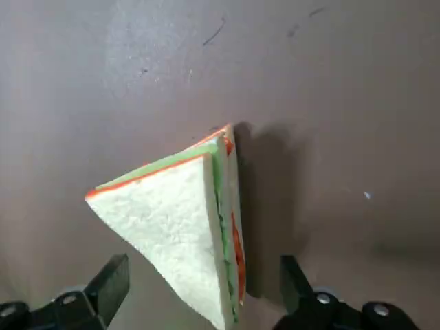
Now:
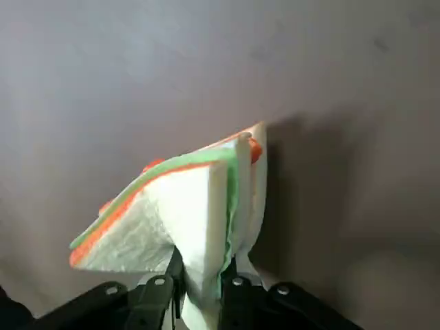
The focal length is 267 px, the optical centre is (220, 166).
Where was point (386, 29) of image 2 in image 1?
[295, 25]
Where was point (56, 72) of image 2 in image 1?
[47, 61]
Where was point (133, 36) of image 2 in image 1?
[114, 29]
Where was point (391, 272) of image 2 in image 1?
[316, 227]
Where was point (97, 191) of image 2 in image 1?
[77, 172]
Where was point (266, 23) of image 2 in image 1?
[214, 20]
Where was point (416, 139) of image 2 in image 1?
[322, 109]
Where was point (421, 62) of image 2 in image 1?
[319, 50]
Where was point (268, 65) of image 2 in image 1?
[217, 53]
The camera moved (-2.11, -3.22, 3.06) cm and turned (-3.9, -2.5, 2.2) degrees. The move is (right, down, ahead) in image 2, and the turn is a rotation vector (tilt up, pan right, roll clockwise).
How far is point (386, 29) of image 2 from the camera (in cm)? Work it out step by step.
In image 1: (295, 25)
Lens distortion: small
Without the rotation = (295, 25) rotated by (3.9, 2.5, -2.2) degrees = (305, -4)
Disparity in x = 305 - 386 = -81 px
Pixels from centre = 305 - 220 = 85 px
Depth = (focal length * move right - pixels from centre * move ahead) / disparity = (267 * (-2.11) - 85 * 3.06) / (-81) = (-563.37 - 260.1) / (-81) = -823.47 / (-81) = 10.2 cm
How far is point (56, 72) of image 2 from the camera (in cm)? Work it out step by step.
In image 1: (47, 61)
Lens distortion: small
Without the rotation = (47, 61) rotated by (3.9, 2.5, -2.2) degrees = (54, 49)
Disparity in y = 49 - 72 = -23 px
Pixels from centre = 49 - 166 = -117 px
Depth = (focal length * move down - pixels from centre * move ahead) / disparity = (267 * (-3.22) - (-117) * 3.06) / (-23) = (-859.74 - (-358.02)) / (-23) = -501.72 / (-23) = 21.8 cm
